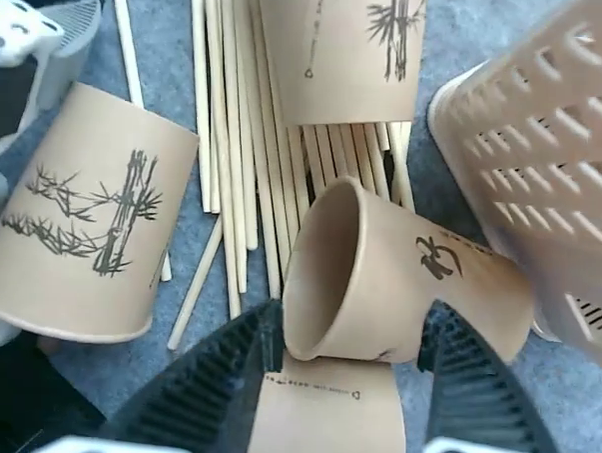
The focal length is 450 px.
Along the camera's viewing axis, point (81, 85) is 17.8 centimeters out.
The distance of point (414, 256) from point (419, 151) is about 8.3 centimeters.
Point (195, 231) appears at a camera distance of 23.3 centimeters.
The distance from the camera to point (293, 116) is 16.9 centimeters.
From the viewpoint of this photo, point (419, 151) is 22.7 centimeters away.
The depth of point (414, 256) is 16.3 centimeters.
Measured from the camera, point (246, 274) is 23.3 centimeters away.
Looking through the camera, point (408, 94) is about 16.6 centimeters away.
